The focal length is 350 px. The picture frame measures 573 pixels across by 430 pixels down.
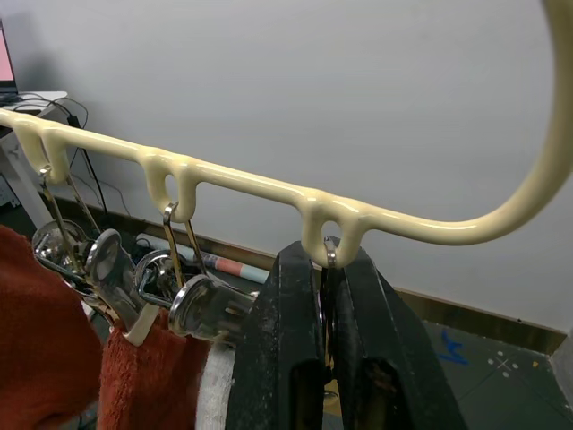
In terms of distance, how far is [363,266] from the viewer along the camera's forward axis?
0.079 m

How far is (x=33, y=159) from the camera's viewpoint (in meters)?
0.098

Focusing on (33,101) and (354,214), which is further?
(33,101)

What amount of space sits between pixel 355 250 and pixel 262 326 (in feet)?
0.086

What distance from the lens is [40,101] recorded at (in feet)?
2.857

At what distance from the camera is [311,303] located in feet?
0.225

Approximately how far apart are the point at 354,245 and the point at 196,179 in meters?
0.039

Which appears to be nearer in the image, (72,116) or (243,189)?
(243,189)

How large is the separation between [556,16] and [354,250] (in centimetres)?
5.8

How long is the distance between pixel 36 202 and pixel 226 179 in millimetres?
1042

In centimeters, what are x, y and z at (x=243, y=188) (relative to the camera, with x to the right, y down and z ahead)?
(-1.0, -0.5, 7.7)

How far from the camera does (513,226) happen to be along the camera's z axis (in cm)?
6.5

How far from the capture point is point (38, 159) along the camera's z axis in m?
0.098

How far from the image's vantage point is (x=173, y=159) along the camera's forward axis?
0.083 meters

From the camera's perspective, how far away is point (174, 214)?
90 mm

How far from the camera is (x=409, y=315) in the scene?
0.068 metres

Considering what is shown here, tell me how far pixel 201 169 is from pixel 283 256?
0.028m

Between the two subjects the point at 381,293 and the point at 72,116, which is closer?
the point at 381,293

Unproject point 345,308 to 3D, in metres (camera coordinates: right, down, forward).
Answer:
(0.011, 0.019, 0.070)

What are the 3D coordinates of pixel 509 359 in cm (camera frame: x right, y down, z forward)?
(59.9, 39.6, 93.7)
